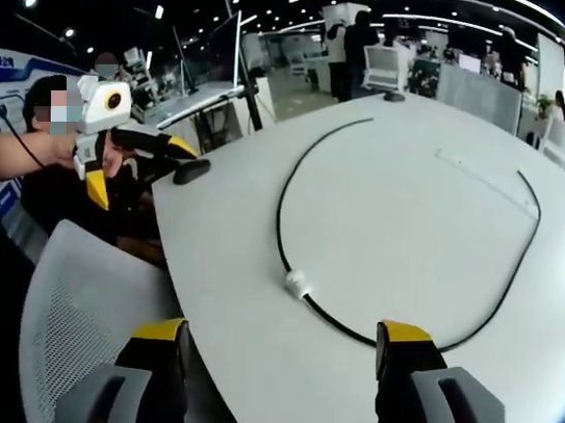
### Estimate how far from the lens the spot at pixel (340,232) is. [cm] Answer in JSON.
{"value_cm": 29.7}

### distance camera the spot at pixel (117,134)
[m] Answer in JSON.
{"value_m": 0.232}

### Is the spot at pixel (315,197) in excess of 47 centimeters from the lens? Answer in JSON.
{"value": false}

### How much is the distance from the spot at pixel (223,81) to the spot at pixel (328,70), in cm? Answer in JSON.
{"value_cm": 382.8}

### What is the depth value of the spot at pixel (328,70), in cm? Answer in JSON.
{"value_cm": 349.0}

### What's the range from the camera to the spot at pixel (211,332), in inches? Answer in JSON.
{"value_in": 8.4}

